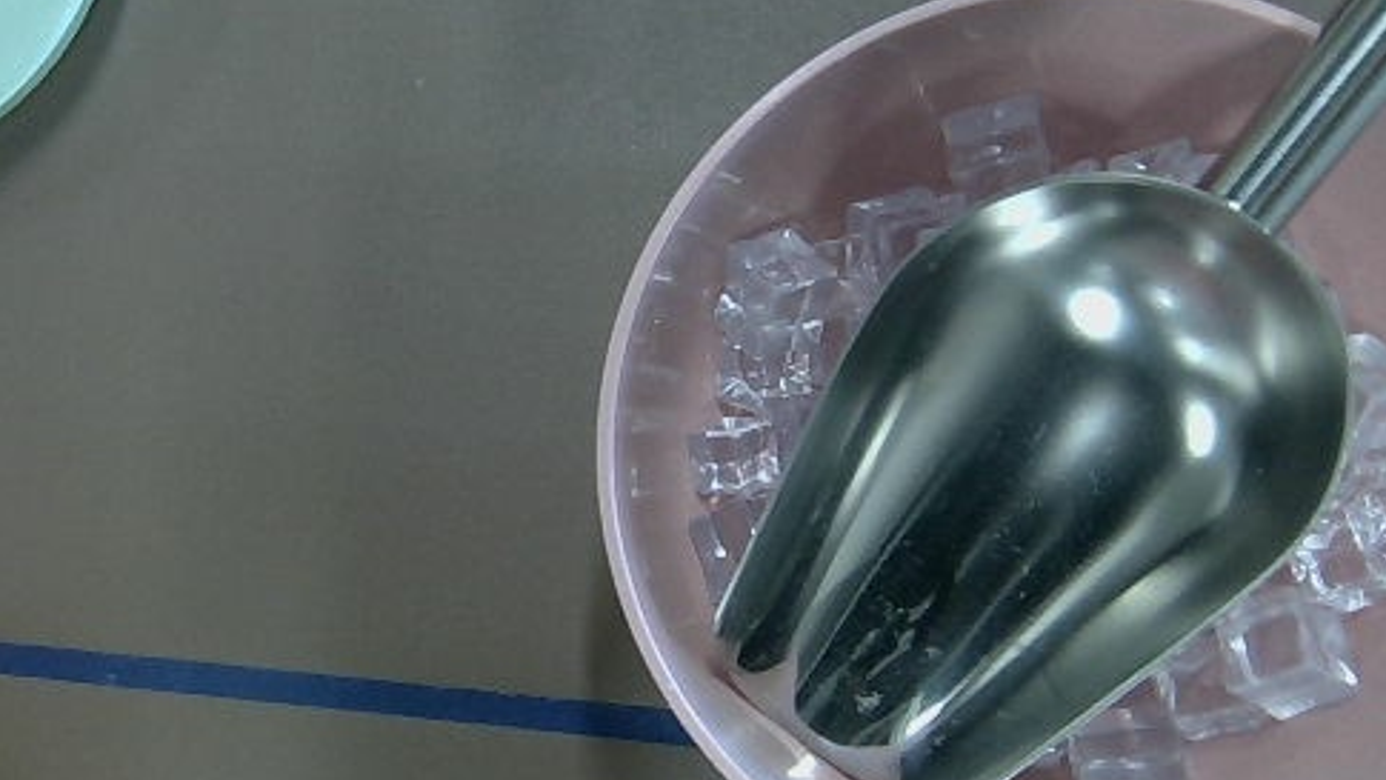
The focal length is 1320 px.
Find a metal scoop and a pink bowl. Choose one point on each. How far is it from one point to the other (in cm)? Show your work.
Metal scoop: pixel (1075, 432), depth ≈ 27.9 cm
Pink bowl: pixel (1133, 61), depth ≈ 30.3 cm
Difference in the image plane ≈ 8.9 cm
Depth difference = 30.3 - 27.9 = 2.4 cm
Straight-line distance = √(difference in the image plane² + depth difference²) = √(8.9² + 2.4²) = 9.2 cm
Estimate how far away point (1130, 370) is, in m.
0.272
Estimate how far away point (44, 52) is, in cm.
40.1
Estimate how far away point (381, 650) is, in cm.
39.0
